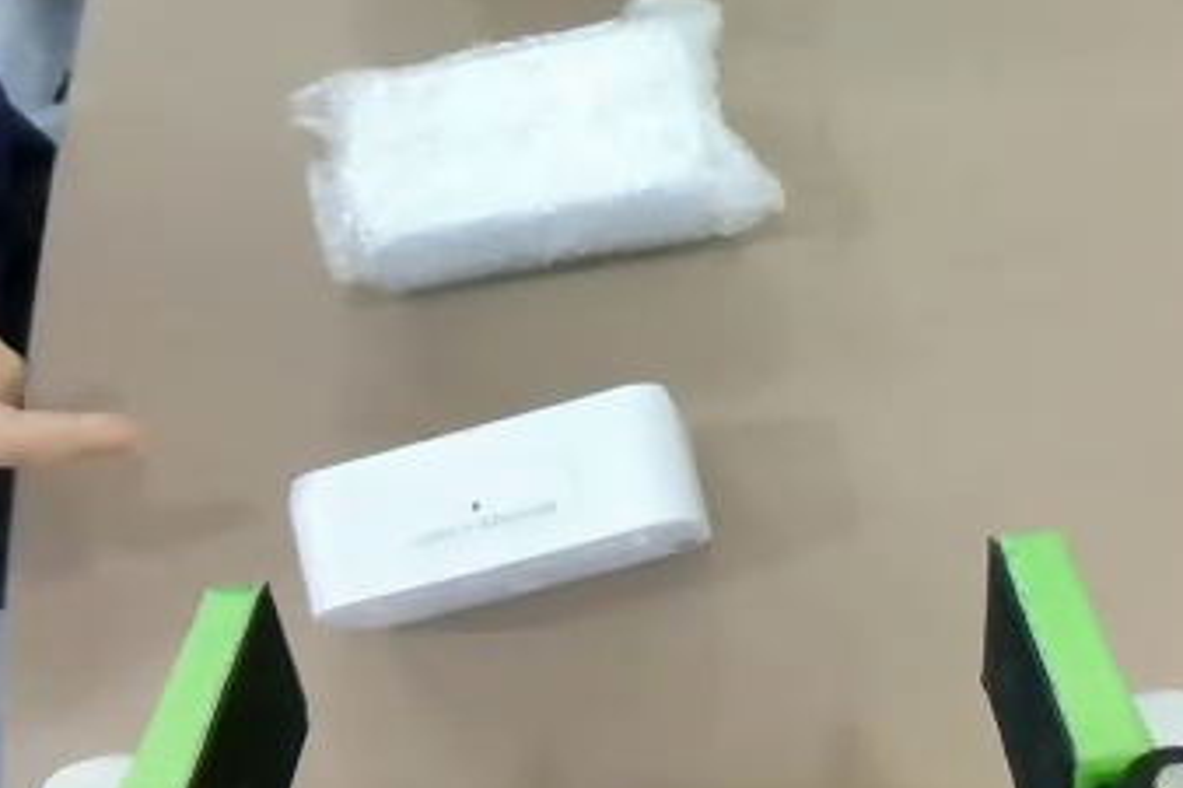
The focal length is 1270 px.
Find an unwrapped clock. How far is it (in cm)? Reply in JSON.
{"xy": [502, 509], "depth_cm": 39.6}
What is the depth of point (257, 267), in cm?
53.1
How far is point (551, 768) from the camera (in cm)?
42.9
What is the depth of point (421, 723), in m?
0.44
